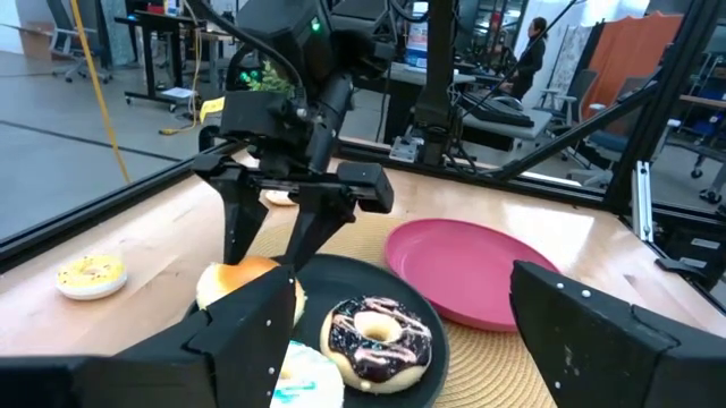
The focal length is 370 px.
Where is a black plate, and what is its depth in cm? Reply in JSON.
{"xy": [338, 278], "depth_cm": 35.7}
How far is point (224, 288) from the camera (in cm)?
27.3
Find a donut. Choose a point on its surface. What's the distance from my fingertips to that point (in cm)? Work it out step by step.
Where the fingertips would meet: at (400, 272), depth ≈ 11.0 cm
Donut: at (374, 334), depth ≈ 27.0 cm
Forward = object depth - fingertip depth = 27.0 - 11.0 = 16.0 cm
Right of the fingertips ≈ -0.4 cm
Down from the fingertips ≈ 7.4 cm
Total distance = √(forward² + right² + down²) = √(16.0² + (-0.4)² + 7.4²) = 17.6 cm
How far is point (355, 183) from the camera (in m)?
0.277
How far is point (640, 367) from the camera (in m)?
0.061
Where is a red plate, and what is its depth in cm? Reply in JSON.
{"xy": [449, 255], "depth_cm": 44.2}
